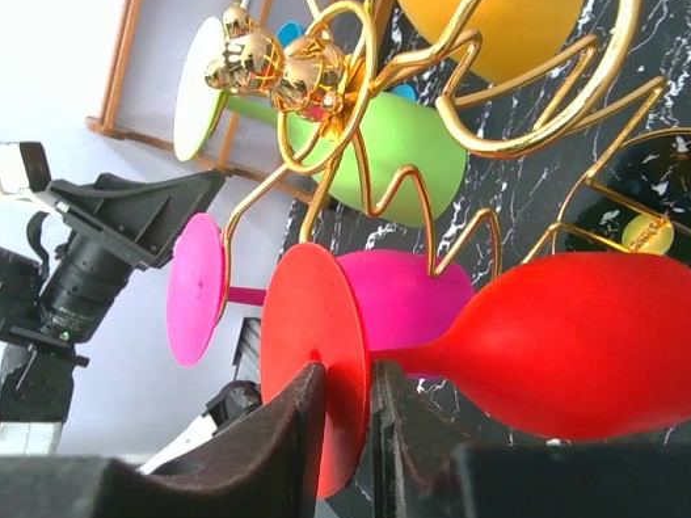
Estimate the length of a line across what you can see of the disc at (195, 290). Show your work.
Real span ≈ 7.4 cm
Opposite edges: (187, 365), (205, 214)
Apparent span = √((205 - 187)² + (365 - 214)²) = 152 px
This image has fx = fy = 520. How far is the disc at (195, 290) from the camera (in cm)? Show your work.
Depth = focal length · real span / apparent span = 520 · 7.4 / 152 = 25.3 cm
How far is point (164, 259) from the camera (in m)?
0.44
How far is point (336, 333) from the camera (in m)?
0.14
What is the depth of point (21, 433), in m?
0.47
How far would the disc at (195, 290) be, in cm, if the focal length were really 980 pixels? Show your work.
Depth = focal length · real span / apparent span = 980 · 7.4 / 152 = 47.7 cm
